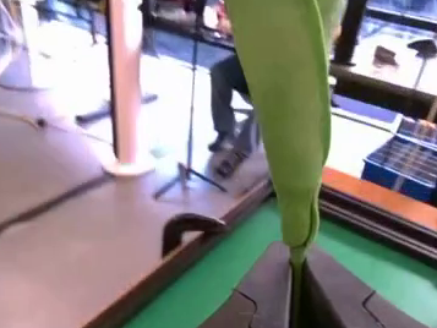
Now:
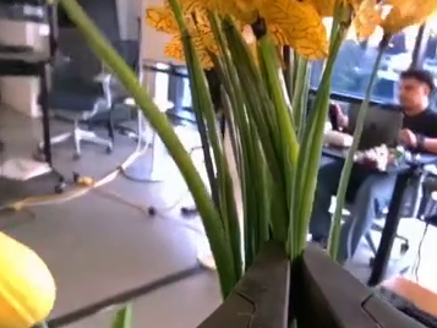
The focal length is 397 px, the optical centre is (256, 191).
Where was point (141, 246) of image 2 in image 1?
[36, 161]
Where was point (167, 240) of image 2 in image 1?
[64, 152]
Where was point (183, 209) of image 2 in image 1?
[77, 118]
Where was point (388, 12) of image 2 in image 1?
moved
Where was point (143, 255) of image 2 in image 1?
[41, 170]
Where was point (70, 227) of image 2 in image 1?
out of view
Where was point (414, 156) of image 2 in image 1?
hidden
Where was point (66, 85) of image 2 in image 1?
out of view
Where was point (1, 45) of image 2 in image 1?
out of view
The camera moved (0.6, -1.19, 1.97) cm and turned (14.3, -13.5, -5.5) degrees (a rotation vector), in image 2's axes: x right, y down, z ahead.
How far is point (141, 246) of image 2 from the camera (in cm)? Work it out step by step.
Match in image 1: (36, 161)
Lens distortion: small
Without the rotation = (36, 161) rotated by (-14.3, 13.5, 5.5) degrees = (144, 244)
Disparity in x = 144 - 141 = 3 px, too small to triangulate
Depth: about 262.3 cm
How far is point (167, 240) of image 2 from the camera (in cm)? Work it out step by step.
Match in image 1: (64, 152)
Lens distortion: small
Without the rotation = (64, 152) rotated by (-14.3, 13.5, 5.5) degrees = (169, 238)
Disparity in x = 169 - 167 = 2 px, too small to triangulate
Depth: about 273.5 cm
